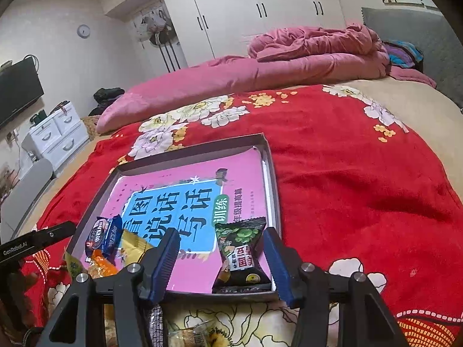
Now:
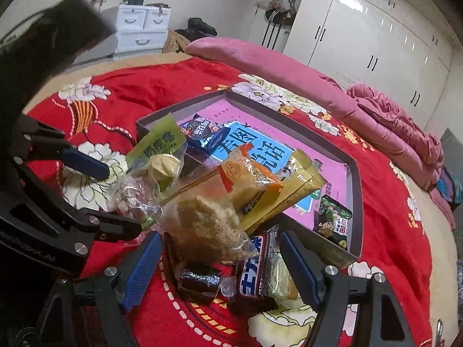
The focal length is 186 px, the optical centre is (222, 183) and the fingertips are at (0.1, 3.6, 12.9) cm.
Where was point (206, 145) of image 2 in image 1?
[104, 248]
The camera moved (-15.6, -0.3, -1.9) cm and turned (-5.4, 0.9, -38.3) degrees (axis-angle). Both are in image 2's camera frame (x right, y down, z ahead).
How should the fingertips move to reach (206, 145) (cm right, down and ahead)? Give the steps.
Same point in image 1: (104, 248)
Lens distortion: too large to triangulate
Depth ≈ 21.9 cm
Right of the camera = (x - centre x) * depth / focal length = (206 - 222) * 21.9 / 186 = -1.9 cm
Down from the camera = (y - centre y) * depth / focal length = (145 - 183) * 21.9 / 186 = -4.5 cm
From the fingertips = (right, down, depth) - fingertips = (-1.9, -4.5, 21.9) - (0.1, 3.6, 12.9) = (-2.0, -8.1, 9.0) cm
Between the fingers? no
